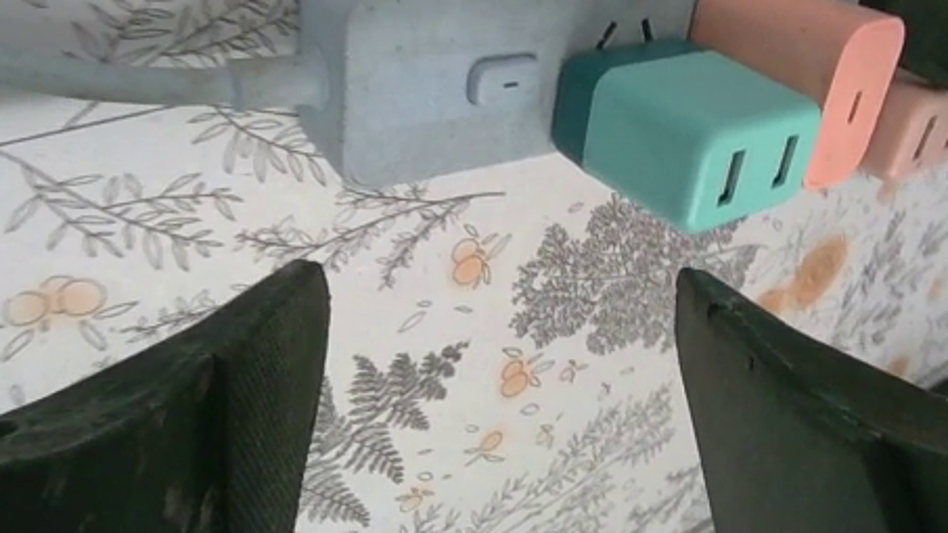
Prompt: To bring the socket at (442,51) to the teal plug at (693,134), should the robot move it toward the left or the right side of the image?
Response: right

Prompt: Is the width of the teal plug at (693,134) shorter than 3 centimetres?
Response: Nope.

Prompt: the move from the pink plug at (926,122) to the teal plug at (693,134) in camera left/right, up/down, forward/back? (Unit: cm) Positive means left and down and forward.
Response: (+6.9, +0.5, -4.4)

